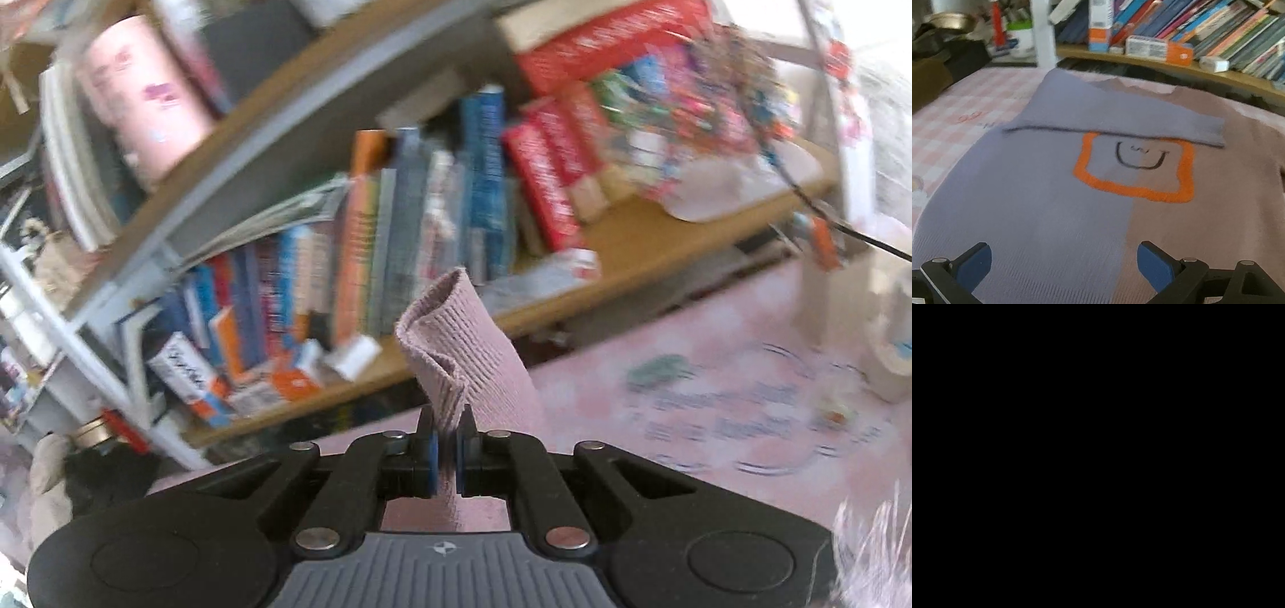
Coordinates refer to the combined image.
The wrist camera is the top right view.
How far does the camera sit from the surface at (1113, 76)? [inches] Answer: The camera is 22.0 inches from the surface at (1113, 76).
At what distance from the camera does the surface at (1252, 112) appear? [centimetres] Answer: Its depth is about 46.8 centimetres.
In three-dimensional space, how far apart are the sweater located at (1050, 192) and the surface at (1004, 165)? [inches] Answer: ~2.9 inches
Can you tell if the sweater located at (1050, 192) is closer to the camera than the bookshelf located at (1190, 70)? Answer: Yes.
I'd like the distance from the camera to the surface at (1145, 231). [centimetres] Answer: It's 23.0 centimetres away.
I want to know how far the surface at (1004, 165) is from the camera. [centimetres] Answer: 29.5 centimetres from the camera.
